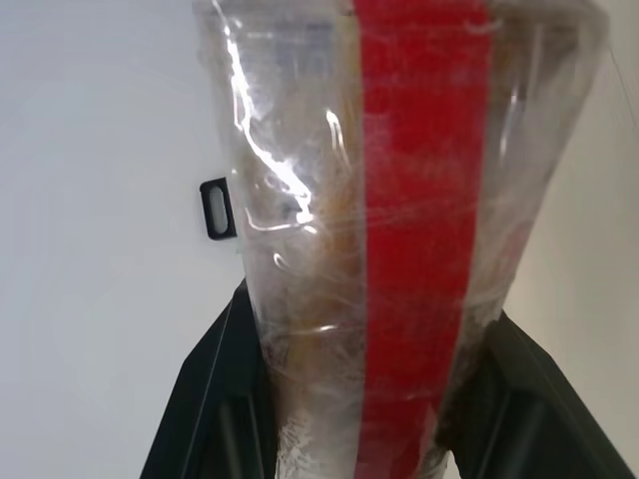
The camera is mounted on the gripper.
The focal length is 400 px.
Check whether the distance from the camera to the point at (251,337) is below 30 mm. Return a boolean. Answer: False
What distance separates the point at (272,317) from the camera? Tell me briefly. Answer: 63 mm from the camera.
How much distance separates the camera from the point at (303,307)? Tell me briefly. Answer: Looks like 61 mm.
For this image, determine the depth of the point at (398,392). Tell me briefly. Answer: Close to 64 mm.
